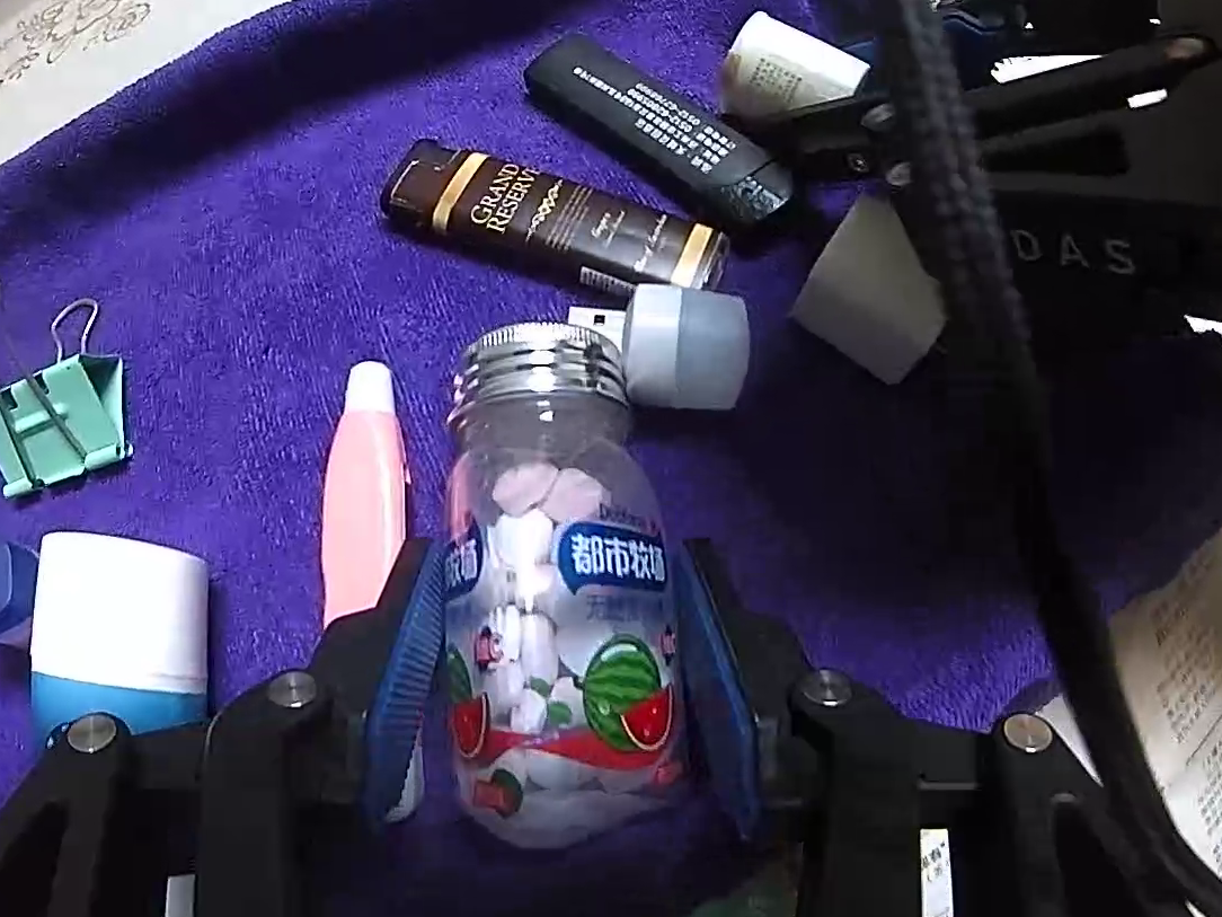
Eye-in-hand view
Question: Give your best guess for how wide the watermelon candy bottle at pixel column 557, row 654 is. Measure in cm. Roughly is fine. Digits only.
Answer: 3

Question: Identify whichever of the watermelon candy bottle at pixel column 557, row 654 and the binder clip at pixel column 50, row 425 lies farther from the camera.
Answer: binder clip

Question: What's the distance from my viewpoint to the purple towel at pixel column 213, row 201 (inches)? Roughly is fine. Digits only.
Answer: 7

